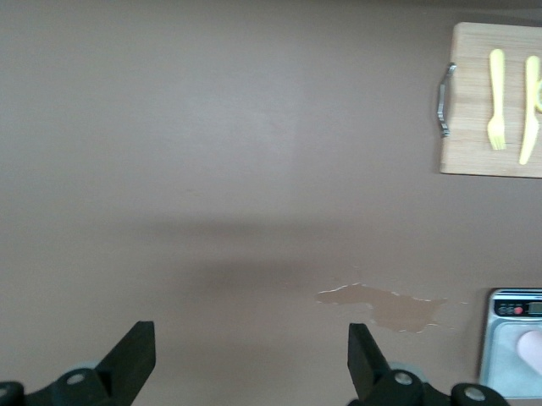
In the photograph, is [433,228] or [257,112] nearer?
[257,112]

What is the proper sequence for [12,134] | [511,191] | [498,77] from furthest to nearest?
[511,191] > [498,77] > [12,134]

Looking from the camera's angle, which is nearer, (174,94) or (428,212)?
(174,94)

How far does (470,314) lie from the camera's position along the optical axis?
1.952 ft

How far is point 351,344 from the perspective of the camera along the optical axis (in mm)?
143

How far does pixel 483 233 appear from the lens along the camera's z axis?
0.577 metres

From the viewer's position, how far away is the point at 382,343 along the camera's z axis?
23.17 inches

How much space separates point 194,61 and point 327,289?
43.0 centimetres

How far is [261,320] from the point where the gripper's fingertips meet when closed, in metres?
0.422

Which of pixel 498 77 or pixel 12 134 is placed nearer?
pixel 12 134

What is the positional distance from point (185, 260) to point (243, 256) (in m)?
0.095

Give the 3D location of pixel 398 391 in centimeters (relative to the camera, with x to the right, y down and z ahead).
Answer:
(3.8, 5.6, 9.8)

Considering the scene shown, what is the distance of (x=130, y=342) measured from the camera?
128mm

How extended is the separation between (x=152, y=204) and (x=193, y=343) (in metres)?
0.248

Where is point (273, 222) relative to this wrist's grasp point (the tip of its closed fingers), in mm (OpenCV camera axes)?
(9, -37, 379)

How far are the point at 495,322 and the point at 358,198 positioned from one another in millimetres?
337

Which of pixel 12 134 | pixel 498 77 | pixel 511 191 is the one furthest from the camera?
pixel 511 191

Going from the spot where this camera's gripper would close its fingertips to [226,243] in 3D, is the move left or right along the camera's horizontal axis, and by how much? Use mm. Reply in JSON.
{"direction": "left", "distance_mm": 67}

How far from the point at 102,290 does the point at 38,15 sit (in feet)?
1.395

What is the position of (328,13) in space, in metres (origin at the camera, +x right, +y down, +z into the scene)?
(0.085, -0.301, 0.508)

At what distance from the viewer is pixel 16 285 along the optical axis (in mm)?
522

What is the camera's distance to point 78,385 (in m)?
0.100

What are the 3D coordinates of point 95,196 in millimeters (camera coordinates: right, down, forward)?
(-281, -16, 515)

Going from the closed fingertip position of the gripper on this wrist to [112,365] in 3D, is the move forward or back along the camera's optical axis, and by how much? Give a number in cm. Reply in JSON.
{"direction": "back", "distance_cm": 5.0}

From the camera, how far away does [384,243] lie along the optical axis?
0.565m

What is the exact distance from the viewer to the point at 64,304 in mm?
532

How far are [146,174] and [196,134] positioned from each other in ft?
0.331
